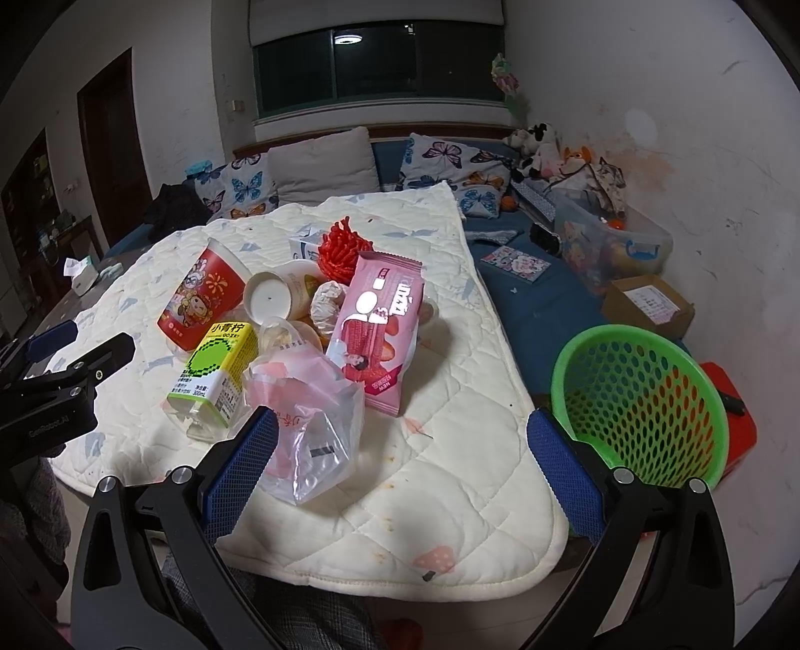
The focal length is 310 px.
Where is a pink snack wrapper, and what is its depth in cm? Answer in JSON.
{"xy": [380, 320], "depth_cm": 24.3}
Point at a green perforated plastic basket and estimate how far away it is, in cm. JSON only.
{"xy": [645, 405], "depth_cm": 35.7}
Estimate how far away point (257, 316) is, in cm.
26.4
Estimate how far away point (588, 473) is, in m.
0.065
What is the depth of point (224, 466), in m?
0.069
